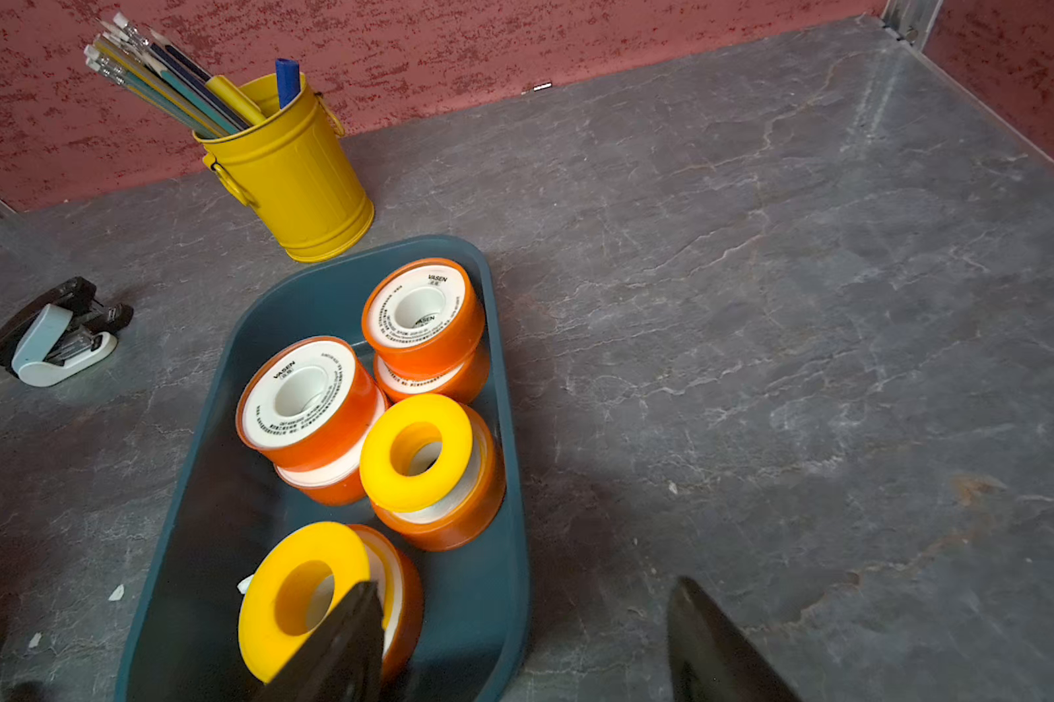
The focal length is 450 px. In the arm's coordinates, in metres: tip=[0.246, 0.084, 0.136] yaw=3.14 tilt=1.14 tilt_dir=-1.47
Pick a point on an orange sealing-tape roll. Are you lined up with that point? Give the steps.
Orange sealing-tape roll: at (422, 311)
Going straight down, the gripper lands at: (585, 669)
Error right in the picture ~ -0.083 m
Error up in the picture ~ 0.175 m
Picture right, in the arm's axes = (cos(yaw), sin(yaw)) = (cos(3.14), sin(3.14)) = (-1.000, 0.002)
Picture up, in the arm's axes = (-sin(yaw), cos(yaw)) = (-0.002, -1.000)
Move = error right * picture right + error up * picture up = -0.083 * (-1.000, 0.002) + 0.175 * (-0.002, -1.000) = (0.083, -0.175) m
Target = tip + move = (0.246, 0.084) + (0.083, -0.175) = (0.329, -0.091) m
Distance to move = sqrt(0.083**2 + (-0.175)**2) = 0.194 m
Lined up (within 0.02 m)? 0.194 >= 0.02, so no
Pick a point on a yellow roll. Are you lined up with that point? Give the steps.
Yellow roll: at (312, 569)
Going straight down, the gripper lands at: (585, 669)
Error right in the picture ~ -0.114 m
Error up in the picture ~ 0.032 m
Picture right, in the arm's axes = (cos(yaw), sin(yaw)) = (cos(3.14), sin(3.14)) = (-1.000, 0.002)
Picture up, in the arm's axes = (-sin(yaw), cos(yaw)) = (-0.002, -1.000)
Move = error right * picture right + error up * picture up = -0.114 * (-1.000, 0.002) + 0.032 * (-0.002, -1.000) = (0.114, -0.032) m
Target = tip + move = (0.246, 0.084) + (0.114, -0.032) = (0.360, 0.052) m
Distance to move = sqrt(0.114**2 + (-0.032)**2) = 0.118 m
Lined up (within 0.02 m)? 0.118 >= 0.02, so no
